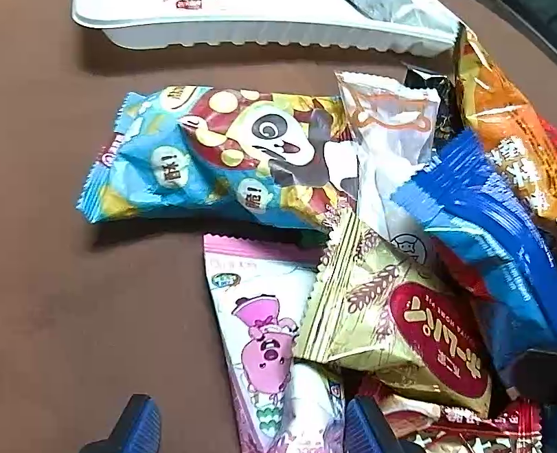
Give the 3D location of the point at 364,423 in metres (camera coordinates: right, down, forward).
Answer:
(0.022, 0.049, 0.097)

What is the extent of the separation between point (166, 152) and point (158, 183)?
1.3 cm

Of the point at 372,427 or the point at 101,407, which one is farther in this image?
the point at 101,407

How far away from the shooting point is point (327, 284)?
0.138 metres

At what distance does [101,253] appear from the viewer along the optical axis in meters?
0.164

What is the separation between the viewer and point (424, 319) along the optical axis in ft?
0.434

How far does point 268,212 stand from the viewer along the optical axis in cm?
16.2

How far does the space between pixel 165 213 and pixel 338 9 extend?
0.282m

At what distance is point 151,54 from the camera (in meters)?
0.246

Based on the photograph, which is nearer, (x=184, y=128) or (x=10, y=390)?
(x=10, y=390)

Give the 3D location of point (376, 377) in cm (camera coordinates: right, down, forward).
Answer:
(3.2, 4.7, 12.8)

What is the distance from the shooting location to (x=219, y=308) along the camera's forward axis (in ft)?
0.500

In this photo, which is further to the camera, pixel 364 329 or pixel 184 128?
pixel 184 128

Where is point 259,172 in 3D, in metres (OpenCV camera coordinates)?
(-0.007, -0.020, 0.160)

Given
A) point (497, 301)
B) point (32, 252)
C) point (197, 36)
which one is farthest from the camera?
point (197, 36)

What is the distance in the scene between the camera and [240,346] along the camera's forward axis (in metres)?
0.143

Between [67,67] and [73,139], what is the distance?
2.77 inches

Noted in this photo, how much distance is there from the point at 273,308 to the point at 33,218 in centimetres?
11.2

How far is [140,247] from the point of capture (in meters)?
0.169

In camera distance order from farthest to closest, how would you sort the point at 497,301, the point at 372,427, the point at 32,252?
the point at 32,252, the point at 497,301, the point at 372,427

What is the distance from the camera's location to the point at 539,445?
0.120 metres

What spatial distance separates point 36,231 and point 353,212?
13.2cm

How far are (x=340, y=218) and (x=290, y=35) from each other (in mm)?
161
